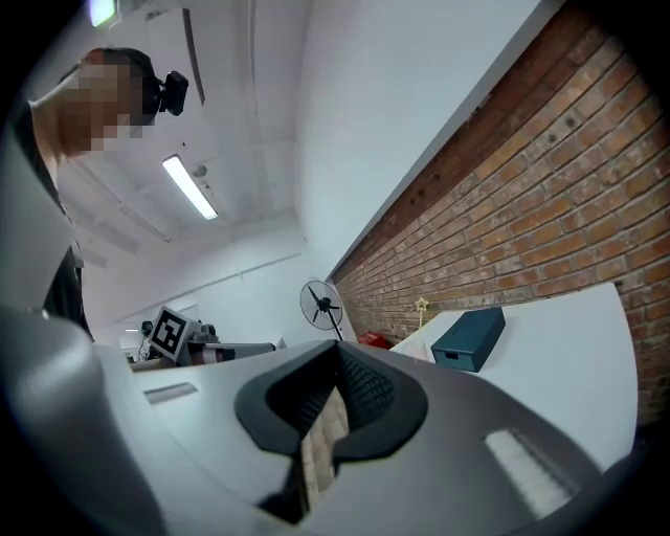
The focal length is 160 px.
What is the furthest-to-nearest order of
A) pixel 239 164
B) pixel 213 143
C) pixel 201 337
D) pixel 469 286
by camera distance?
pixel 239 164 → pixel 213 143 → pixel 469 286 → pixel 201 337

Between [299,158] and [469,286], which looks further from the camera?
[299,158]

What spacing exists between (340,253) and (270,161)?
5.569 feet

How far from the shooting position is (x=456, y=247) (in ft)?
2.013

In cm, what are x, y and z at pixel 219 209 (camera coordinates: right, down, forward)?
(-208.7, -99.2, 234.8)

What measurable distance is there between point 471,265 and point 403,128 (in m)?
0.640

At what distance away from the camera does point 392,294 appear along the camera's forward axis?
4.070 feet

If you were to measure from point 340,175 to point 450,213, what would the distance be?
31.50 inches

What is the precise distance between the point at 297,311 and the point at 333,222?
6.286 feet

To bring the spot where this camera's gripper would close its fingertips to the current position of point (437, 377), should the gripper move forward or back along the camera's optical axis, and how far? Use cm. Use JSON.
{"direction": "back", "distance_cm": 4.9}

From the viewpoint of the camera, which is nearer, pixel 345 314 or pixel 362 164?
pixel 362 164

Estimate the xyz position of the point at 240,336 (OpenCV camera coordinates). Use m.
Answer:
(-1.765, 1.298, 2.489)

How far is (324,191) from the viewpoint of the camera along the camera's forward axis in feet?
4.808

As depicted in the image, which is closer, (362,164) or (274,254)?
(362,164)

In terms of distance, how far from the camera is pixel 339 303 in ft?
8.189

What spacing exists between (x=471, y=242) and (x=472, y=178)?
0.845ft

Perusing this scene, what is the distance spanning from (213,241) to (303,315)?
241.3 centimetres

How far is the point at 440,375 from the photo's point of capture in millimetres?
58

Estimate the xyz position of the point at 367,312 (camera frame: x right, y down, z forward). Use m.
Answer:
(0.378, 0.570, 1.857)

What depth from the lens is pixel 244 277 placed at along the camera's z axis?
2.750 metres

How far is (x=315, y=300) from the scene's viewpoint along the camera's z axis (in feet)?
7.646

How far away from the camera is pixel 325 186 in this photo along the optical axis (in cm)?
140.2

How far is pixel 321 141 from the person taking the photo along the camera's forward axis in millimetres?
1127

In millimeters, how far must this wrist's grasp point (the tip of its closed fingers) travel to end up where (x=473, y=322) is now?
553

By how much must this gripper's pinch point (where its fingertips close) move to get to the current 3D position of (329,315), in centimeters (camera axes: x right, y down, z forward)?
(-10.7, 69.9, 220.5)

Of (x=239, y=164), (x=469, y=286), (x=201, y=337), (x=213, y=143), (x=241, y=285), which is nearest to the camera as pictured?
(x=201, y=337)

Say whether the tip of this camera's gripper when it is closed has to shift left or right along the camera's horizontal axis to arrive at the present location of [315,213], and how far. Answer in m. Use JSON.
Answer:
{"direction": "left", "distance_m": 0.264}
